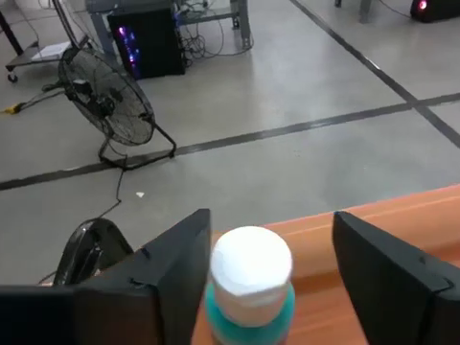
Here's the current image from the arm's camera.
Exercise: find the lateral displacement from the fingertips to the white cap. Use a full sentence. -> In the left-right direction, the white cap is displaced from the claw by 0.8cm to the left.
